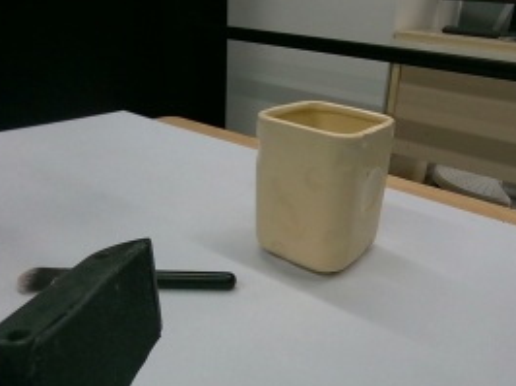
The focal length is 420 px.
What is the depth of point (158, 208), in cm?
39.4
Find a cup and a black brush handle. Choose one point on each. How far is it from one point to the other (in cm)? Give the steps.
Cup: at (326, 140), depth ~ 26.2 cm
Black brush handle: at (173, 280), depth ~ 28.4 cm
Gap in the image plane ~ 13.6 cm
Depth gap = 28.4 - 26.2 = 2.2 cm
Total distance = sqrt(gap in the image plane**2 + depth gap**2) = sqrt(13.6**2 + 2.2**2) = 13.8 cm
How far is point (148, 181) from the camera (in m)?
0.447
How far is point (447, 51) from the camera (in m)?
1.284
